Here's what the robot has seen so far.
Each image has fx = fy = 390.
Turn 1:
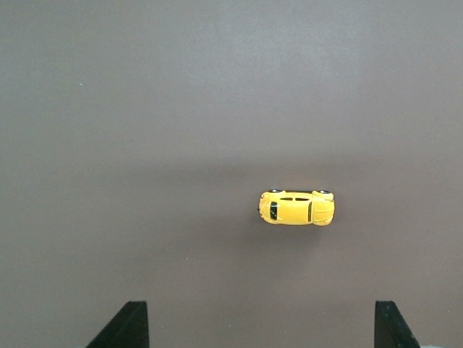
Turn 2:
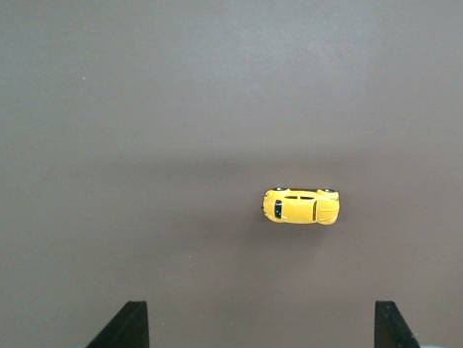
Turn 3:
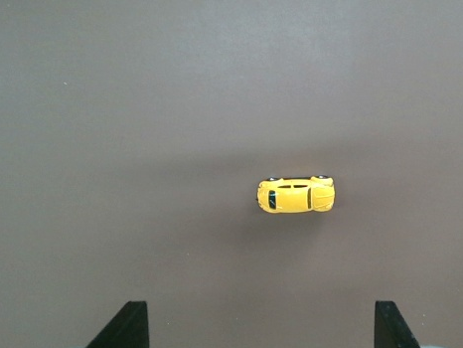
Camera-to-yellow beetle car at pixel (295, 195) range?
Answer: 51.1cm
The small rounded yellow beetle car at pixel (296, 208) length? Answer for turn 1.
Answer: 10.5cm
